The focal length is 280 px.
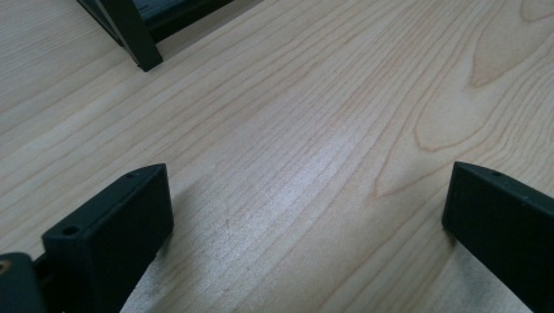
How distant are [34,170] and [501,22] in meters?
0.17

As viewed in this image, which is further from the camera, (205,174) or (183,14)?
(183,14)

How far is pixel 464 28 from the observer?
0.367 ft

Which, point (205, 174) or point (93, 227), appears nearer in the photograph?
point (93, 227)

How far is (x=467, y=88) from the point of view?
98 millimetres

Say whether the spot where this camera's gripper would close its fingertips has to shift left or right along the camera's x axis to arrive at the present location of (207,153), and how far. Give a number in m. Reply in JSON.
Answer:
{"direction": "left", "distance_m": 0.031}

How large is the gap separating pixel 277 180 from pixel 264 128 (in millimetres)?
18

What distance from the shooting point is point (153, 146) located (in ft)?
0.28

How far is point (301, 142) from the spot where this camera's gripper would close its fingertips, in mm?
29

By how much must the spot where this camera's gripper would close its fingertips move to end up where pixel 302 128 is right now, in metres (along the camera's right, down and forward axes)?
(-0.002, -0.016, -0.024)

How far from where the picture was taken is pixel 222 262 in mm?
71

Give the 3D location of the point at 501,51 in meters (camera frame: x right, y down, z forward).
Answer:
(0.085, -0.040, 0.106)

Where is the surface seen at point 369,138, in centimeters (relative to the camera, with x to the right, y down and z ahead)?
(2.9, -0.6, 8.8)

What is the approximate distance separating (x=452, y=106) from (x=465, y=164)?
0.04 m

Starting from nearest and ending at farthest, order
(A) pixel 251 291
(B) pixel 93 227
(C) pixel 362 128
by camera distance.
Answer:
(B) pixel 93 227
(A) pixel 251 291
(C) pixel 362 128

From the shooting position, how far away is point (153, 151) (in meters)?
0.09

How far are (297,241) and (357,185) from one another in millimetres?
24

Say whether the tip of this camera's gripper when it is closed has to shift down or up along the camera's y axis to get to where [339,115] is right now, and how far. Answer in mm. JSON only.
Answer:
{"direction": "up", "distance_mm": 21}

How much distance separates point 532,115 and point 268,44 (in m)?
0.09

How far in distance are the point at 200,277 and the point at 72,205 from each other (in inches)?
1.64

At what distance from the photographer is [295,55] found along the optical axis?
0.340 ft

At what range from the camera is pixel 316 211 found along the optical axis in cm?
7.8

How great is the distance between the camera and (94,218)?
0.156 feet

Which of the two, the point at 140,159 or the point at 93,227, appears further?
the point at 140,159

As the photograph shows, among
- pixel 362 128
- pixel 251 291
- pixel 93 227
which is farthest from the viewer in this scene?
pixel 362 128

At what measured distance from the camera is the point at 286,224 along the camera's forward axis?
7.6 centimetres

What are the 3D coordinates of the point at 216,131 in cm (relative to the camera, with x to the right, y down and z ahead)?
(-1.9, -0.8, 8.9)
